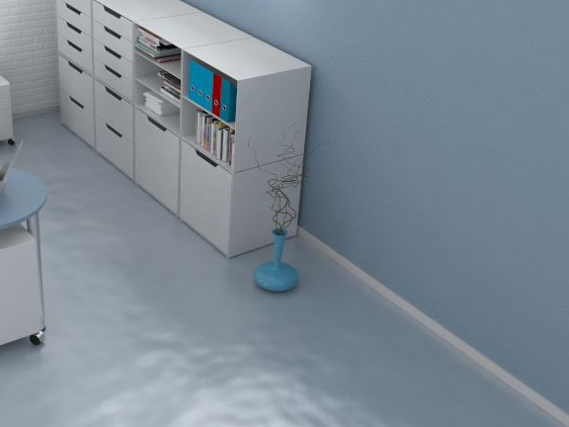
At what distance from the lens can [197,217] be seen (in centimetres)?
550

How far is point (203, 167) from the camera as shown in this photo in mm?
5280

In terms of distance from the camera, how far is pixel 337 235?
17.5 ft

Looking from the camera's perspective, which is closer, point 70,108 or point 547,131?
point 547,131

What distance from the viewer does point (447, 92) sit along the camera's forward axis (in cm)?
430

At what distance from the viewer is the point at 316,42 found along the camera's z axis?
501cm

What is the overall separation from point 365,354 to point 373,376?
174 mm

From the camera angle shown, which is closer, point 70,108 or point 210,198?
point 210,198

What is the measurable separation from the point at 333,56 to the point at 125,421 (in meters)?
2.25

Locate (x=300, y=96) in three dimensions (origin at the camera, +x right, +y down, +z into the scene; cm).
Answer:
(10, -69, 510)

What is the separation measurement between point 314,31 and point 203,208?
1.29 metres

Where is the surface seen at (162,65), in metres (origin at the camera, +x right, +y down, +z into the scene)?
(-0.75, -0.91, 5.41)

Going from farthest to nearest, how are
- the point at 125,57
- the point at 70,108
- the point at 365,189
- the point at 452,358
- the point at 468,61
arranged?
the point at 70,108, the point at 125,57, the point at 365,189, the point at 452,358, the point at 468,61

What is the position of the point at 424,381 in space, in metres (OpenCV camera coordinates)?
(0.71, 0.84, 4.45)

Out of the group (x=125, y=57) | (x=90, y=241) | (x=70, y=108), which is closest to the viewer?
(x=90, y=241)

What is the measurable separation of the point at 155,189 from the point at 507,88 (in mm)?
2672

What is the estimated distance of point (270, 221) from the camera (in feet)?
17.7

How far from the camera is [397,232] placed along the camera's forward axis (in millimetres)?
4876

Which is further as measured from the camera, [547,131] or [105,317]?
[105,317]

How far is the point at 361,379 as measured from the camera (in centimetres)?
443

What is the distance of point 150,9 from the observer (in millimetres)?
5770

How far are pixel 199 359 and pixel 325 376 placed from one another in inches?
25.3

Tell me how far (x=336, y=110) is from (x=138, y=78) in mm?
1443
